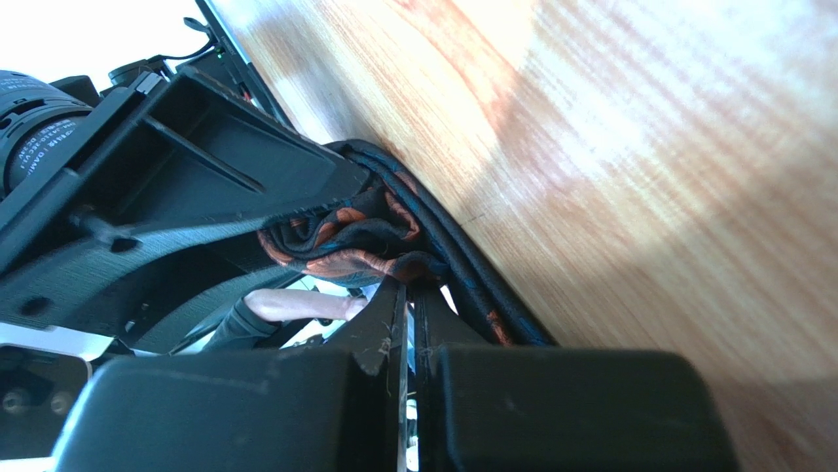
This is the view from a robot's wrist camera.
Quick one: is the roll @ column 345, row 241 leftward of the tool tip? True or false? True.
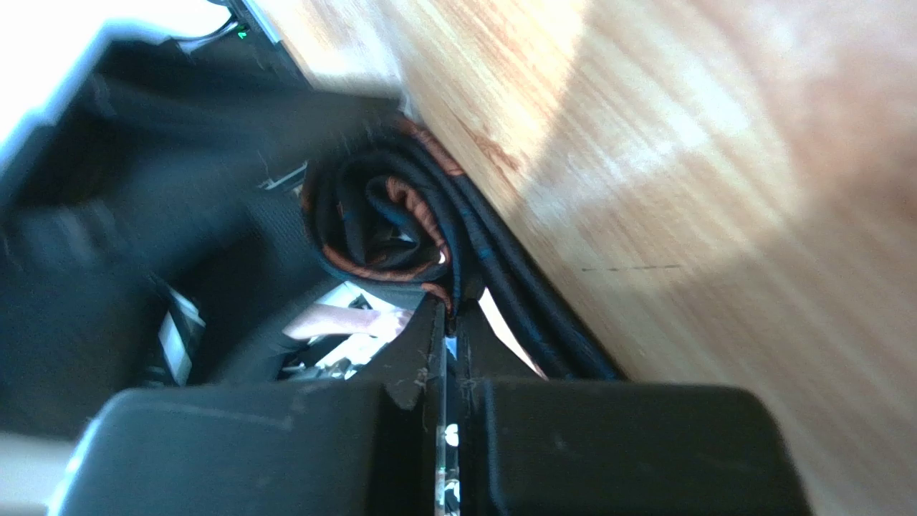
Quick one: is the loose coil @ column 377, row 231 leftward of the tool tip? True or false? True.
